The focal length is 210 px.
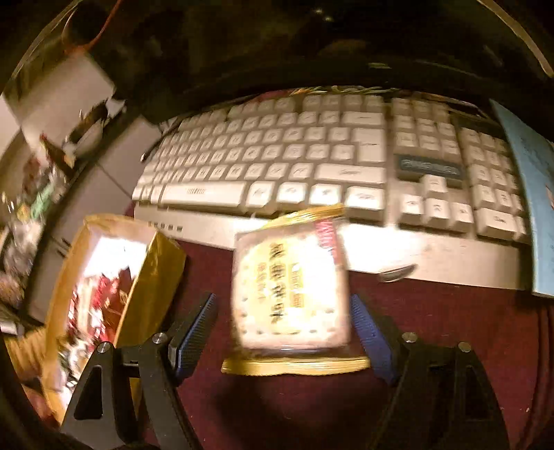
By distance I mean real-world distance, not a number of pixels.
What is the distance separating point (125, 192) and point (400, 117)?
3.486ft

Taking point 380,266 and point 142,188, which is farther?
point 142,188

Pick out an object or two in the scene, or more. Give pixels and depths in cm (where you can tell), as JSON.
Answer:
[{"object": "blue booklet", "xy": [533, 194]}, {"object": "maroon cloth", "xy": [433, 312], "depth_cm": 9.9}, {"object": "white keyboard", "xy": [312, 163], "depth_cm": 14.7}]

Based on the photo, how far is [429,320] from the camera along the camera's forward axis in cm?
9.7

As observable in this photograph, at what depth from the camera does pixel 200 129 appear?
0.210 meters

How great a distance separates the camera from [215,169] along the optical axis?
17.8 cm

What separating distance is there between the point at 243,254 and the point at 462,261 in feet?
0.481

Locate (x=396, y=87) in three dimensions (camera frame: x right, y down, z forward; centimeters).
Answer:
(11.0, -14.4, 14.5)

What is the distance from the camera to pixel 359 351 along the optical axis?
0.096 meters

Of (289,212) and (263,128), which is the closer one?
(289,212)

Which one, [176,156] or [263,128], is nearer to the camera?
[263,128]

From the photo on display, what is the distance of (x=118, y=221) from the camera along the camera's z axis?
0.183 metres

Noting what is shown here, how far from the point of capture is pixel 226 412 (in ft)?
0.330

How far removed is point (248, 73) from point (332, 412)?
11.67 inches

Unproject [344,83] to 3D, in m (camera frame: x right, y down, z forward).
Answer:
(0.061, -0.153, 0.164)

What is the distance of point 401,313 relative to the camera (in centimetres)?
10.6

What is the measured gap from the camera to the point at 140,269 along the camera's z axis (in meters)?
0.126

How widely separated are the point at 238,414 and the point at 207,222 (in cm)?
15.5
